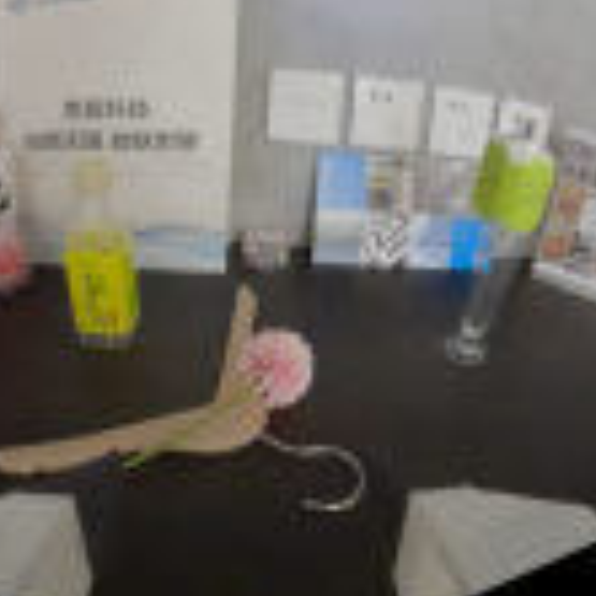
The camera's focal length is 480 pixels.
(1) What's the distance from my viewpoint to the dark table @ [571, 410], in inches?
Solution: 15.4 in
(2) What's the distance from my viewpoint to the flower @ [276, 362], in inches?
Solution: 14.4 in
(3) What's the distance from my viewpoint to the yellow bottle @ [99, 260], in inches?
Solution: 13.7 in
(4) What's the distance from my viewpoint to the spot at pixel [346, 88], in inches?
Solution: 20.3 in
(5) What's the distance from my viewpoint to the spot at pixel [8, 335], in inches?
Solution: 15.5 in
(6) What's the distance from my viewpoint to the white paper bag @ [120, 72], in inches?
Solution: 15.3 in
